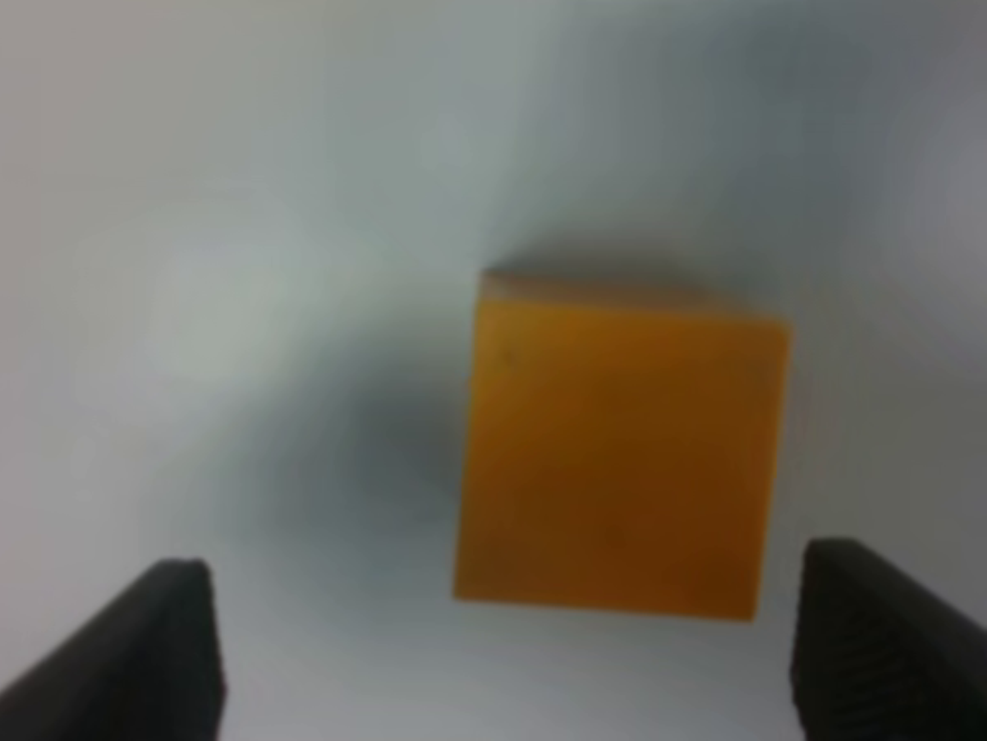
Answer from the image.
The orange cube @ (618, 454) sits 25 mm from the gripper's fingertips.
